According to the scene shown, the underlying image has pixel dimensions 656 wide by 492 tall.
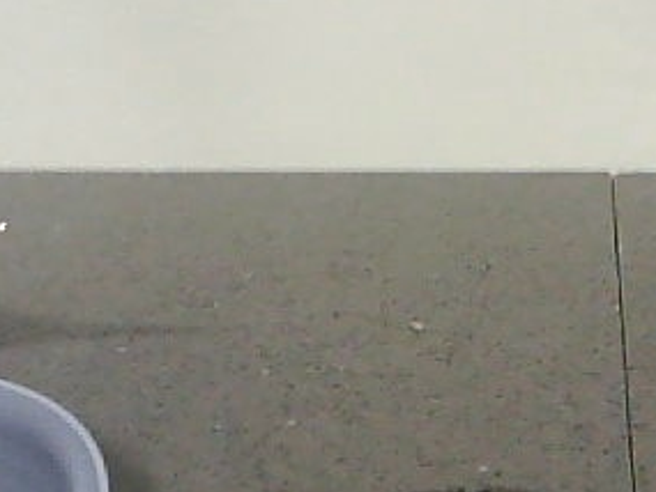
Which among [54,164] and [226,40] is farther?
[54,164]

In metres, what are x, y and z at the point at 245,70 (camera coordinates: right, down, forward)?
(-0.048, -0.105, 0.695)

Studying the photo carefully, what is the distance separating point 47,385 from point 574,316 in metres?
0.230

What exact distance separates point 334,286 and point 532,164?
191mm

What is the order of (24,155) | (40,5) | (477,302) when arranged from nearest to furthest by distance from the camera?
1. (477,302)
2. (40,5)
3. (24,155)

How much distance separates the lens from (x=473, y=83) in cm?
67.5

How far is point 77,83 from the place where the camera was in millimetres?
716

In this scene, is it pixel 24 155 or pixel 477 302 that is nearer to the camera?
pixel 477 302

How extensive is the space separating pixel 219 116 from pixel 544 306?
0.273 meters

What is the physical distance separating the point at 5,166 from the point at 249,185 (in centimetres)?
16.2

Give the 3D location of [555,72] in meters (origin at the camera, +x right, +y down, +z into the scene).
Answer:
(0.134, -0.103, 0.663)

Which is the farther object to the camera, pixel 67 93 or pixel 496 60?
pixel 67 93

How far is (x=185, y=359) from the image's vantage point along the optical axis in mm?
505

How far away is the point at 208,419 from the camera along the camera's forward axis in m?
0.457

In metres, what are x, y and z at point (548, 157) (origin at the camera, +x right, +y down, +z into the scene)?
(0.134, -0.054, 0.685)

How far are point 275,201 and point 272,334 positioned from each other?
16.2 cm

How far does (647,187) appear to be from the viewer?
2.098ft

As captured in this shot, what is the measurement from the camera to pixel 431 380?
0.467 m

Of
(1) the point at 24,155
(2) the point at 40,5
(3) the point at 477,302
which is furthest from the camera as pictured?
(1) the point at 24,155

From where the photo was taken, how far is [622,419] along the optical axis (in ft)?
1.398

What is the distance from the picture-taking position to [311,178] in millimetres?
698

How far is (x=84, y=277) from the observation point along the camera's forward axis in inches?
23.48

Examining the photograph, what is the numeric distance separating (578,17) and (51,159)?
33.6cm
